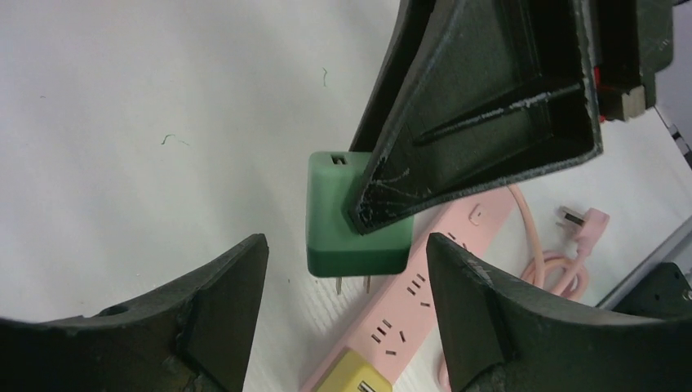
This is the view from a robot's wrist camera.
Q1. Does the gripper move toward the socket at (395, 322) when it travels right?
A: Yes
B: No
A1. A

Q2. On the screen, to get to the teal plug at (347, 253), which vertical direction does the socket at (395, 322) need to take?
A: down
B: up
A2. B

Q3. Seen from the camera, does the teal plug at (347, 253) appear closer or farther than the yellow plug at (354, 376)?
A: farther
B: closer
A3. B

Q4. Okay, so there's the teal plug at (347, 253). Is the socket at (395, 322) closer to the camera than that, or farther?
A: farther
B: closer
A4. A

